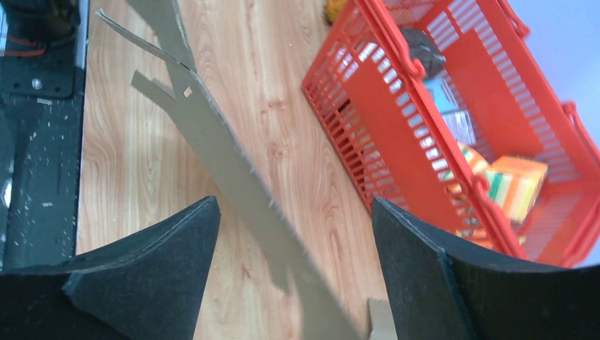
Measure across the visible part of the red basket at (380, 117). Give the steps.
Real size ≈ 35.4 cm
Edges: (358, 189), (548, 84)
Size in pixels = √((548 - 358)² + (189 - 84)²) = 217 px
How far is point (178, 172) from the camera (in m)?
0.43
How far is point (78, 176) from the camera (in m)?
0.38
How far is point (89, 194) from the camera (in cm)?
37.8
